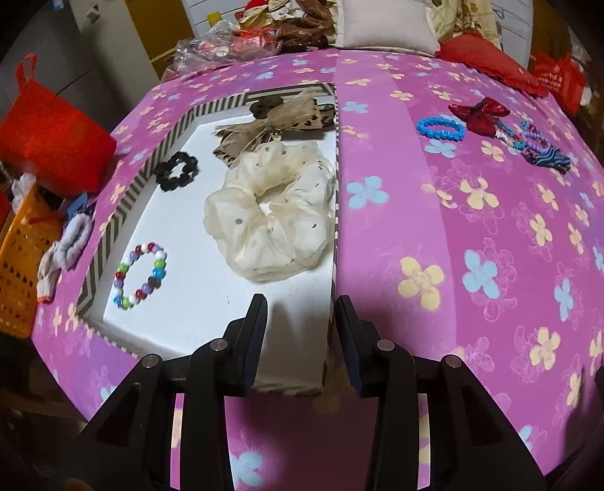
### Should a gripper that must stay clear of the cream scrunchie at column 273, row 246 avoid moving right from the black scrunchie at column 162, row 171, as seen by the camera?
yes

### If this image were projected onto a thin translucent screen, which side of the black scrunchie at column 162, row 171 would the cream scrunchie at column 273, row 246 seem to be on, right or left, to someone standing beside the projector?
right

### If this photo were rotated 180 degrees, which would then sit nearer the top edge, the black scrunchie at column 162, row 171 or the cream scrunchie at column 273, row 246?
the cream scrunchie

